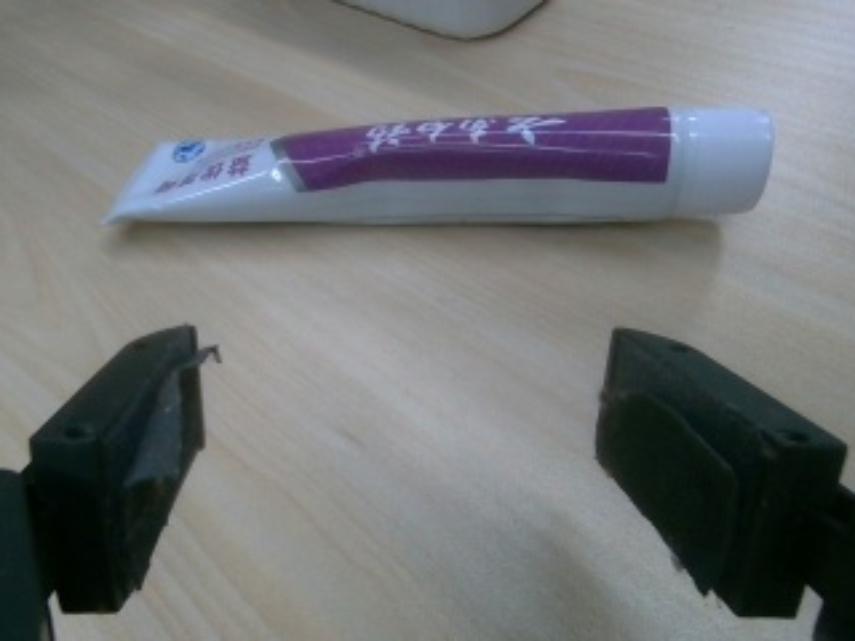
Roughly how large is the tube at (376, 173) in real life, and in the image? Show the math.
Real size ≈ 19.3 cm
Opposite edges: (130, 182), (771, 159)
Size in the image = sqrt((771 - 130)^2 + (182 - 159)^2) = 641 px
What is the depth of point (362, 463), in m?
0.147
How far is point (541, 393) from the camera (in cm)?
14.9
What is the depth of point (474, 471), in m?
0.141
